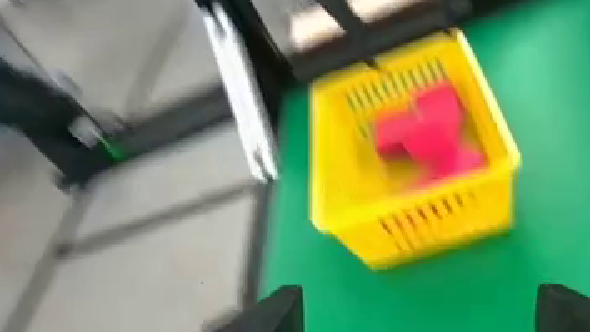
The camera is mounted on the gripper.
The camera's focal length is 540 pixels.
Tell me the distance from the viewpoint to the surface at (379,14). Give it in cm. 54.5
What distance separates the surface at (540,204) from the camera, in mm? 295
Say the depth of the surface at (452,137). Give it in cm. 33.5
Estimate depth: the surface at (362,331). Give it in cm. 29.3
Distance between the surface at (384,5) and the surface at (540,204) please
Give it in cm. 32.1
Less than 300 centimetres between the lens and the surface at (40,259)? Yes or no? yes
